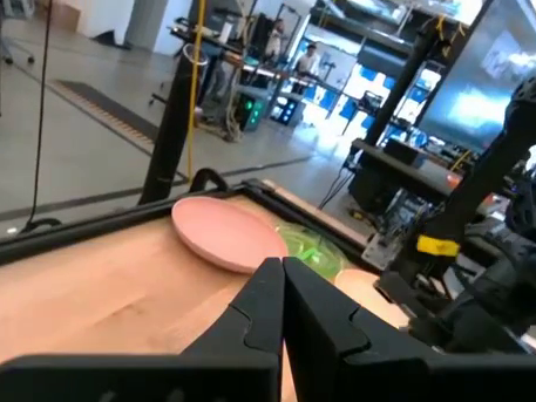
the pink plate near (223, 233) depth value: 63.0 centimetres.
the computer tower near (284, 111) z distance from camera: 547.7 centimetres.
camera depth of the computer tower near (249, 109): 491.4 centimetres.
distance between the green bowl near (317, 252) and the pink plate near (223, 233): 19.0 centimetres.
